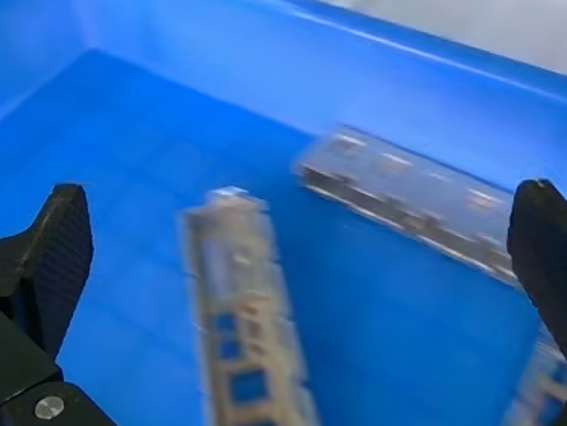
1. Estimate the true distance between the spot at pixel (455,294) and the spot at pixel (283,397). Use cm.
about 9.0 cm
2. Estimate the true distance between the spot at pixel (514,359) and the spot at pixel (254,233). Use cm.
about 12.0 cm
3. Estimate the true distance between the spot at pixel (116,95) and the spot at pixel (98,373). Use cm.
about 18.3 cm
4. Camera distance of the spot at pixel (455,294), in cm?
about 29.2 cm
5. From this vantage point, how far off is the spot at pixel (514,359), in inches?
about 10.7 in
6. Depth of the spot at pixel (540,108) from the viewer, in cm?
about 26.9 cm
